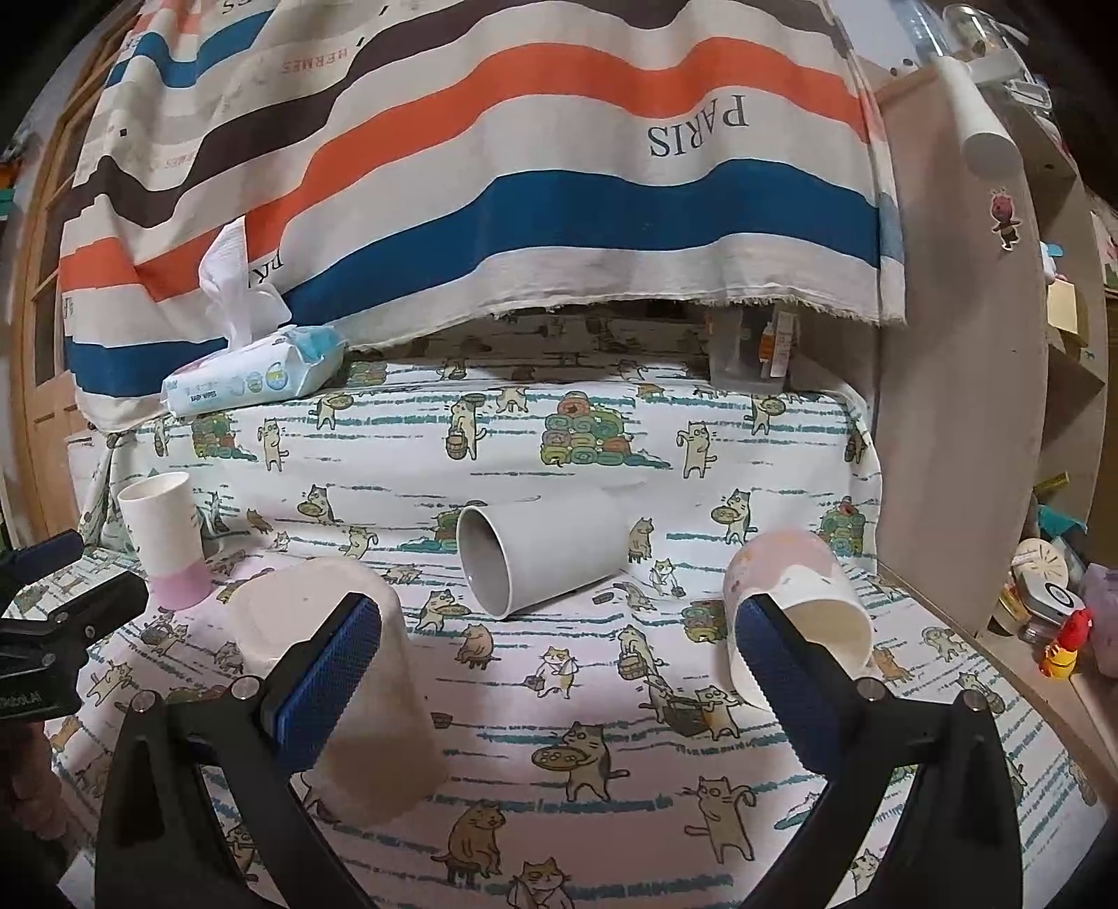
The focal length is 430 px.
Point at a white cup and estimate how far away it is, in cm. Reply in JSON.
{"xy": [522, 554], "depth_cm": 26.5}
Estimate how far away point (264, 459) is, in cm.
34.7
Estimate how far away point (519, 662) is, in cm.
24.8
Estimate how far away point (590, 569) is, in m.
0.304
